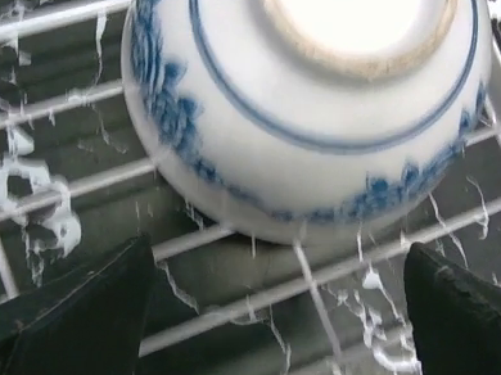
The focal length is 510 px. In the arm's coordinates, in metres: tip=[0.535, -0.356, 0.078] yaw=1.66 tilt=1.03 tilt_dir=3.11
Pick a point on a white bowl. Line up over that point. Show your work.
White bowl: pixel (307, 64)
Going straight down, the gripper lands at: (252, 256)
Error right in the image ≈ -0.001 m
Error up in the image ≈ 0.040 m
Image right, in the arm's axes = (cos(yaw), sin(yaw)) = (cos(1.66), sin(1.66)) = (-0.089, 0.996)
Image up, in the arm's axes = (-sin(yaw), cos(yaw)) = (-0.996, -0.089)
Move = error right × image right + error up × image up = -0.001 × (-0.089, 0.996) + 0.040 × (-0.996, -0.089) = (-0.040, -0.005) m
New position = tip + move = (0.535, -0.356) + (-0.040, -0.005) = (0.495, -0.361) m
Length of the move = √((-0.040)² + (-0.005)²) = 0.040 m
Lined up before the move (within 0.02 m)? 0.040 ≥ 0.02, so no
